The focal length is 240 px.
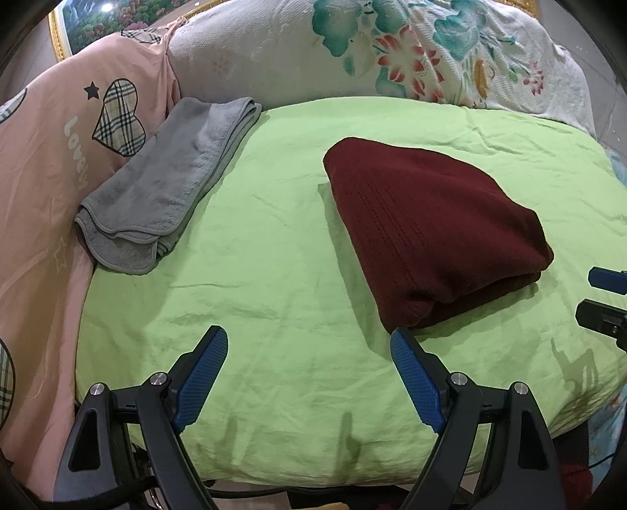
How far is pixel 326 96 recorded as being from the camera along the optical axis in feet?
1.710

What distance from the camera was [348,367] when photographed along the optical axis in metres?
0.196

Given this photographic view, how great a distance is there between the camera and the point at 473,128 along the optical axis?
39.7cm

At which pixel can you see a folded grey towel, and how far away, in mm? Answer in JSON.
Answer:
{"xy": [165, 184], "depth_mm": 370}

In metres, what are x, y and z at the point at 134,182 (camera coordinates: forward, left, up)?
(0.409, 0.383, 0.179)

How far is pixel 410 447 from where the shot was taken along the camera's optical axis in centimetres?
14.4

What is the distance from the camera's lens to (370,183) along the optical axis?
237 millimetres

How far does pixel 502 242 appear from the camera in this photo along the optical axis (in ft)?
0.577

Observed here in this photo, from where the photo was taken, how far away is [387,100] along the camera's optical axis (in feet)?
1.586

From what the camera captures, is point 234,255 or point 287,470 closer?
point 287,470

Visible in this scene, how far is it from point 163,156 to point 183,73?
0.951 feet

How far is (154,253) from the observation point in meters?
0.308

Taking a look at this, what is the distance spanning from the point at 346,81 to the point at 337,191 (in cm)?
43.9

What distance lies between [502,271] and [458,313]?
0.200 feet

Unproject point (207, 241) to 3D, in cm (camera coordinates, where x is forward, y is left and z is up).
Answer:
(33.2, 14.8, 3.3)

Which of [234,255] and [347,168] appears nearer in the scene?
[347,168]

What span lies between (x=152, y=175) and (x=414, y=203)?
493mm

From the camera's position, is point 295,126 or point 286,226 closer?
point 286,226
